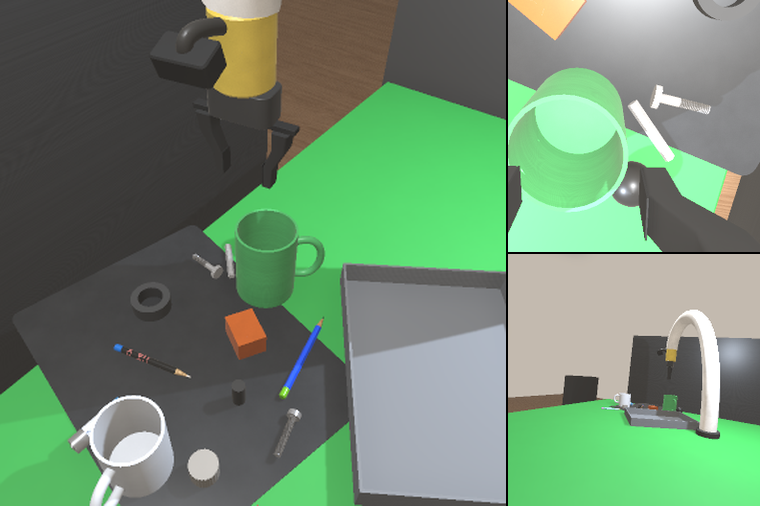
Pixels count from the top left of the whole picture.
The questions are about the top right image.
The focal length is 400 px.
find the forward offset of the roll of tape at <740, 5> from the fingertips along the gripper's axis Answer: About 174mm.
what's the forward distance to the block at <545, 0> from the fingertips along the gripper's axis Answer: About 164mm.
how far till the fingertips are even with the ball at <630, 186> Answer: About 159mm.
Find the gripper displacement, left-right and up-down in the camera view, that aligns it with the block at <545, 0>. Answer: Left: 34mm, up: 71mm.
